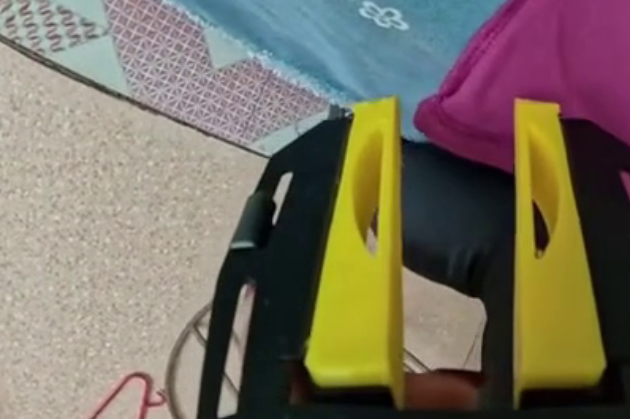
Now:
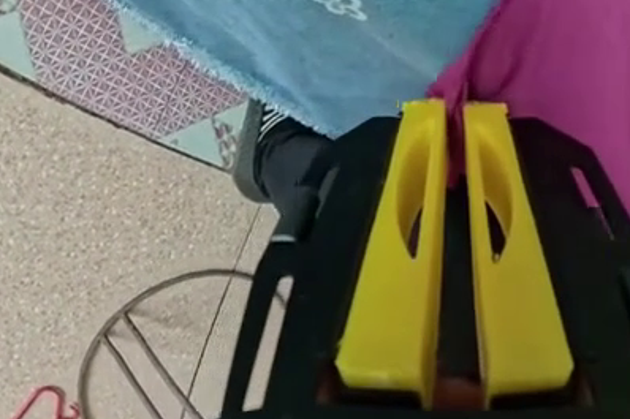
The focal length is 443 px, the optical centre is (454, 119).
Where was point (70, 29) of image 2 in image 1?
[160, 48]
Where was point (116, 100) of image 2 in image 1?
[205, 111]
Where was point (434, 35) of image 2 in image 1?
[465, 38]
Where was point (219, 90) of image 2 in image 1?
[300, 99]
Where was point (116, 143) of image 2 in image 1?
[207, 149]
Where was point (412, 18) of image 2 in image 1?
[445, 23]
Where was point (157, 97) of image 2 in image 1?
[243, 107]
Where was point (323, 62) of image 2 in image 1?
[383, 66]
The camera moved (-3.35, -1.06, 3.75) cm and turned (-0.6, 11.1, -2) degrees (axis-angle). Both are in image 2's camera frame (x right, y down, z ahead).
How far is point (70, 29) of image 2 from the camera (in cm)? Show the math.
In image 1: (160, 48)
Lens distortion: too large to triangulate
Estimated depth ≈ 60.5 cm
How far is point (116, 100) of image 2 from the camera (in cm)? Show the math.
In image 1: (205, 111)
Lens distortion: too large to triangulate
Estimated depth ≈ 71.2 cm
